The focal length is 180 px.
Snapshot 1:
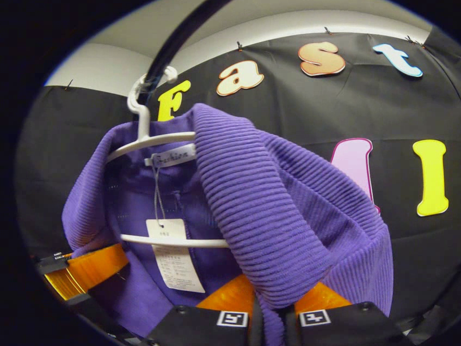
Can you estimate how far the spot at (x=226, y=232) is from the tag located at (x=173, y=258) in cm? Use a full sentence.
The tag located at (x=173, y=258) and the spot at (x=226, y=232) sit about 9.1 cm from each other.
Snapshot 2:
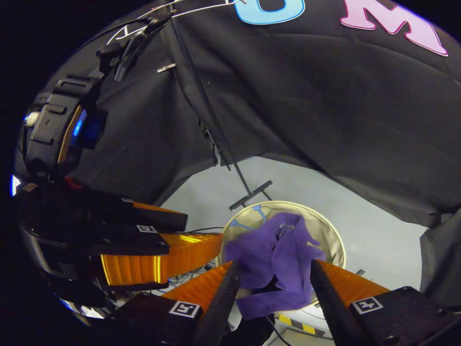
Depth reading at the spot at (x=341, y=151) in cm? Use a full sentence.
The spot at (x=341, y=151) sits 59.1 cm from the camera.
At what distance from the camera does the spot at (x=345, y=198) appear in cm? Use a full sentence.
The spot at (x=345, y=198) has a depth from the camera of 64.5 cm.
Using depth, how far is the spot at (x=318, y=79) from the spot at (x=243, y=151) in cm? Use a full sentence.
The vector from the spot at (x=318, y=79) to the spot at (x=243, y=151) has a length of 73.2 cm.
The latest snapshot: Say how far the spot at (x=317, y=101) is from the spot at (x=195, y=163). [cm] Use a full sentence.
As the crow flies, the spot at (x=317, y=101) to the spot at (x=195, y=163) is 98.0 cm.
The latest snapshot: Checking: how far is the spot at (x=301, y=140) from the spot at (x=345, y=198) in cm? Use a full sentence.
Going straight from the spot at (x=301, y=140) to the spot at (x=345, y=198) covers 36.2 cm.
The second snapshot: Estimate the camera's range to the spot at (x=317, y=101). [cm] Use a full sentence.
The spot at (x=317, y=101) is at a depth of 51.7 cm.
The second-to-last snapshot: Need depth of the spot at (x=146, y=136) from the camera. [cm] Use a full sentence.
Relative to the camera, the spot at (x=146, y=136) sits at a depth of 13.8 cm.
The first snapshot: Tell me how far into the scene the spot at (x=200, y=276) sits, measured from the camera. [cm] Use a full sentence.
Measured from the camera, the spot at (x=200, y=276) is 13.4 cm away.
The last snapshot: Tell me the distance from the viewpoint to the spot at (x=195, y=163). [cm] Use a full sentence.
The distance between the lens and the spot at (x=195, y=163) is 129.3 cm.
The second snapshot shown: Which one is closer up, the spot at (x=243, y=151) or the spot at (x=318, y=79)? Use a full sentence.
Comparing how far the spot at (x=243, y=151) and the spot at (x=318, y=79) are from the camera, the nearer is the spot at (x=318, y=79).
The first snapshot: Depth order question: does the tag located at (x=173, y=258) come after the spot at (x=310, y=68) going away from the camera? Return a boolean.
False
